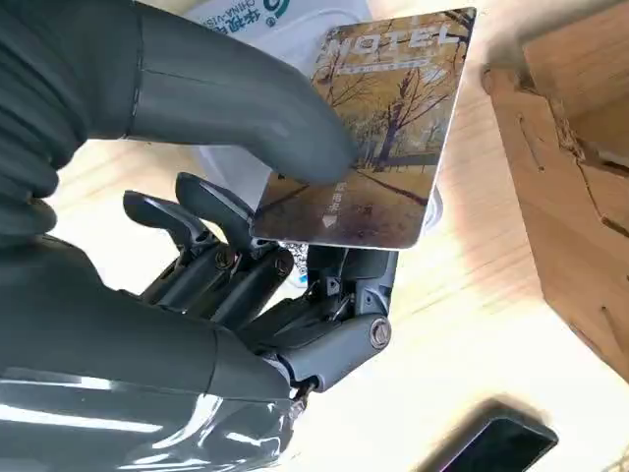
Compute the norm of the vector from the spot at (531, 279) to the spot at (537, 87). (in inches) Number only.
5.1

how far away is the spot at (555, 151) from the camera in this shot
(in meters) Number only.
0.173

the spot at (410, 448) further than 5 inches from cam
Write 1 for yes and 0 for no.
1

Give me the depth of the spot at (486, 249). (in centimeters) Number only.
24.9

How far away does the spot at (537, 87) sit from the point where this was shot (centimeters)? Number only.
18.3

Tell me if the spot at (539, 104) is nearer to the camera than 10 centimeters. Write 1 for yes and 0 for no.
0

